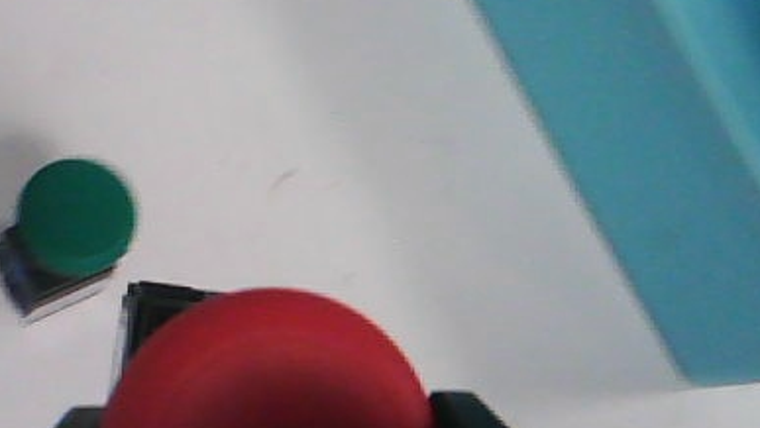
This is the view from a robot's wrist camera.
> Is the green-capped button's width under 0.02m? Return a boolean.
false
